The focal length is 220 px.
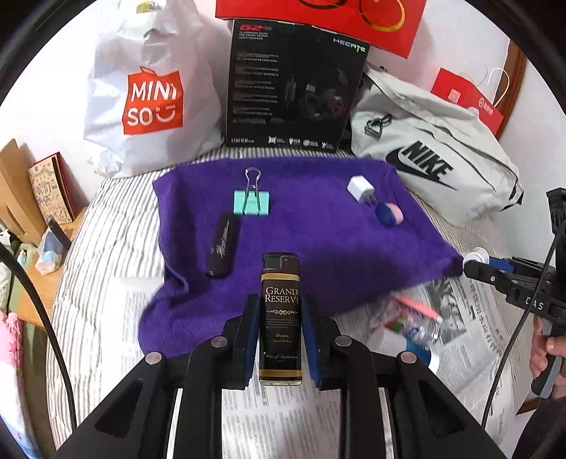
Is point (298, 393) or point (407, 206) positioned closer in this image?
point (298, 393)

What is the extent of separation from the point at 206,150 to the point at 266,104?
12.4 cm

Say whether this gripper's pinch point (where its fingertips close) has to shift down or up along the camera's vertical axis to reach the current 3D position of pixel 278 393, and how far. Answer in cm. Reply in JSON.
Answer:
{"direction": "down", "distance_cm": 8.9}

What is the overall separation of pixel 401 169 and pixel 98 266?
48.0 cm

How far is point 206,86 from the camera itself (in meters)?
0.221

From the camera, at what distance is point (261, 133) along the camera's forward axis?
337 mm

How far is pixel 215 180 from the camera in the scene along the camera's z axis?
262mm

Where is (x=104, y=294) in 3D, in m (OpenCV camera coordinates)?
(-0.187, 0.053, 0.172)

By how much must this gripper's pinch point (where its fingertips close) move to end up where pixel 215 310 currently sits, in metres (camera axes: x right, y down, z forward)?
(-0.052, 0.018, 0.035)

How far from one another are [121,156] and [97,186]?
0.089m

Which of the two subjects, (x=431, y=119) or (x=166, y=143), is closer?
(x=166, y=143)

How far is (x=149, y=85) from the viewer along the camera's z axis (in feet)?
0.554

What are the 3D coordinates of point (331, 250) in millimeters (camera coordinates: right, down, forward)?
(58, 6, 239)

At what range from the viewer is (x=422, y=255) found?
0.253m

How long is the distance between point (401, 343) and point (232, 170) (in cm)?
27.3

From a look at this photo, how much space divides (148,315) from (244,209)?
6.26 inches

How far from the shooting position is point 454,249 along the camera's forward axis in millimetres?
219

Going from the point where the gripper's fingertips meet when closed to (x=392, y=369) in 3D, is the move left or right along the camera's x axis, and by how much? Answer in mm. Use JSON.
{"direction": "right", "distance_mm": 42}

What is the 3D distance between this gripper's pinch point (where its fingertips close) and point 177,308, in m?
0.082

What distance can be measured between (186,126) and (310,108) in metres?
0.199

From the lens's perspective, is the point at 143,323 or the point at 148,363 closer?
the point at 148,363

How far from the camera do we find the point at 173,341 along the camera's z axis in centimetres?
13.6

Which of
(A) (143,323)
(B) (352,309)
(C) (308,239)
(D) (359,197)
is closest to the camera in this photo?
(A) (143,323)

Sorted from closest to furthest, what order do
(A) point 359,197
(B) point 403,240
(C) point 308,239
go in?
(C) point 308,239 < (B) point 403,240 < (A) point 359,197

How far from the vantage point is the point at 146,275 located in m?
0.197

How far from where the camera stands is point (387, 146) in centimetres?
32.3

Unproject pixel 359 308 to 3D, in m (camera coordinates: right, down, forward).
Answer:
(0.082, 0.065, 0.207)
